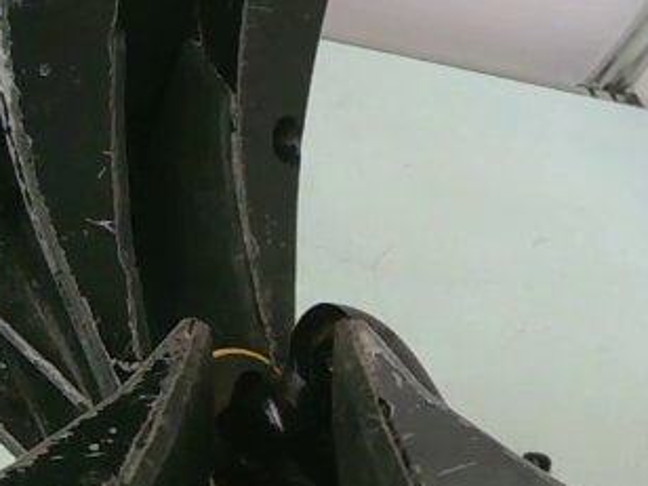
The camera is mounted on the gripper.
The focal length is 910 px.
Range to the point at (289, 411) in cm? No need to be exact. 15
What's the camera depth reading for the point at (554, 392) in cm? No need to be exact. 63
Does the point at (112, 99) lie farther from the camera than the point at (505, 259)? nope
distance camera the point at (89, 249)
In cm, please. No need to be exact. 15
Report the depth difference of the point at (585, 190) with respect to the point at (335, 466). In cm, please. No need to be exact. 66
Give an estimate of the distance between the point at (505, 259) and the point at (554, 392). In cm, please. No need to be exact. 11
